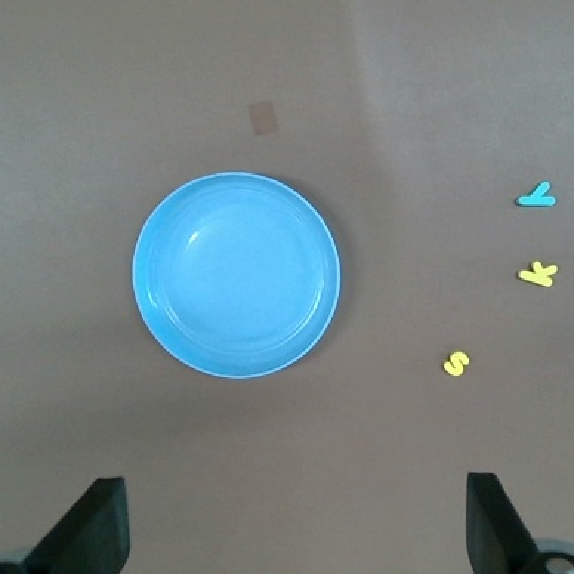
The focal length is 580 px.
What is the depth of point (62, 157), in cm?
55.3
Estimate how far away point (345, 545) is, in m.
0.60
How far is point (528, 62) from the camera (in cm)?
54.0
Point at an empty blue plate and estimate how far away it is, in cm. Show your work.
Position in the image: (237, 275)
Endpoints: (162, 201), (311, 349)
Size in pixels = √((311 - 162)² + (349 - 201)²) = 210 px
Real size ≈ 19.9 cm
Distance from the camera = focal length · real size / size in pixels = 580 · 19.9 / 210 = 55.0 cm
